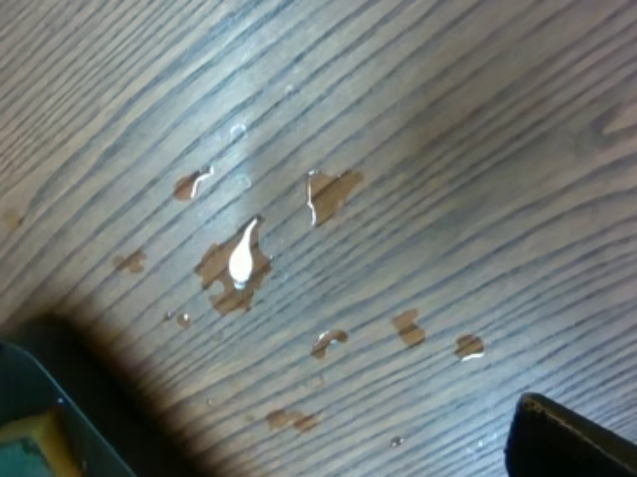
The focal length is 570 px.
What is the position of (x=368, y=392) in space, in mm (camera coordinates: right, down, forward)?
(21, 69, 261)

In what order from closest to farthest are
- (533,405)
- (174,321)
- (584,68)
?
(533,405), (584,68), (174,321)

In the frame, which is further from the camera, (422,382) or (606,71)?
(422,382)

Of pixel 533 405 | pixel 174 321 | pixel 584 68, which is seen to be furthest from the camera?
pixel 174 321

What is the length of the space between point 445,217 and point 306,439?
0.12m

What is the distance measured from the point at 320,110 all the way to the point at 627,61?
11.3 centimetres

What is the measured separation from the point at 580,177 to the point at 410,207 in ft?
0.21

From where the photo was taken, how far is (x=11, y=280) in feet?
0.84

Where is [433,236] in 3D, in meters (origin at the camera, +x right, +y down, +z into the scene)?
(0.046, -0.001, 0.242)

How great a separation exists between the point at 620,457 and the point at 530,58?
0.18 metres

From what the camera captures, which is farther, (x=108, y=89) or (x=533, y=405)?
(x=108, y=89)

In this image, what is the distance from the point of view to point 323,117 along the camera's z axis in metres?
0.23

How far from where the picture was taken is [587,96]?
0.740ft

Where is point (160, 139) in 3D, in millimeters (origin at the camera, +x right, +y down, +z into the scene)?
(-68, -43, 235)

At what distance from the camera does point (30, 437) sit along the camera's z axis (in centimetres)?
24.2

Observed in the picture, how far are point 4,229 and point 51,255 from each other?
0.03 metres

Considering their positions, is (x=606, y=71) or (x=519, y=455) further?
(x=606, y=71)

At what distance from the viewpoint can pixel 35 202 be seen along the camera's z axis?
0.24 metres

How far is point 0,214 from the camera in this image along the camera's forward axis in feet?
0.81

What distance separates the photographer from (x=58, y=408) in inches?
9.50

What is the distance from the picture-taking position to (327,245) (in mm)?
244

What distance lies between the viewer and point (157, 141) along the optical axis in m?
0.23

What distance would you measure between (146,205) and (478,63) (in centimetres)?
14.8
